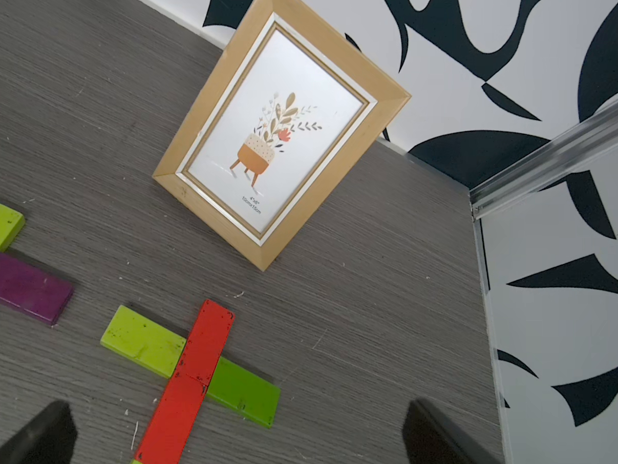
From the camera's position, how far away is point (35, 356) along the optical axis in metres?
0.218

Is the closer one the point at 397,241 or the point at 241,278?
the point at 241,278

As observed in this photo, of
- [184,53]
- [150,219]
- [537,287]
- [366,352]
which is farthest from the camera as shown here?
[537,287]

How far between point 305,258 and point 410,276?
149mm

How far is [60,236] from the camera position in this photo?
257 millimetres

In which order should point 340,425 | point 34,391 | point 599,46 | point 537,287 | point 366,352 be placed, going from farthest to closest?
point 537,287 → point 599,46 → point 366,352 → point 340,425 → point 34,391

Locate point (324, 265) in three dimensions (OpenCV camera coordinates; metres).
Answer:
(0.013, 0.035, 0.394)

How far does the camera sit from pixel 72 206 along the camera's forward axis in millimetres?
272

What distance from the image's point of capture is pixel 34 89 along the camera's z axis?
29.7 centimetres

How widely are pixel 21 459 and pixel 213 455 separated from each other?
22.7 centimetres

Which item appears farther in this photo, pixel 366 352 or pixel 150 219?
pixel 366 352

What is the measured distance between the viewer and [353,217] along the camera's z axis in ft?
1.484

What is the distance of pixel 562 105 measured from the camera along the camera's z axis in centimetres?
52.2

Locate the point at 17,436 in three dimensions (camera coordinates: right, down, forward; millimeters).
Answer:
(-67, 44, 69)

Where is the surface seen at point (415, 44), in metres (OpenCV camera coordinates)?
(0.133, -0.230, 0.479)

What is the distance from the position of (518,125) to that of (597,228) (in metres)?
0.157

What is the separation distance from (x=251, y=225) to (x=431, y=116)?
1.172ft

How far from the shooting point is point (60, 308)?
8.97 inches

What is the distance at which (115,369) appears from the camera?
243 mm

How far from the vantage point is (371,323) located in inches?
15.56

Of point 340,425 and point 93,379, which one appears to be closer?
point 93,379

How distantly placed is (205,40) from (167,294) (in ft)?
1.128

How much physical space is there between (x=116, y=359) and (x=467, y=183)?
1.914 feet
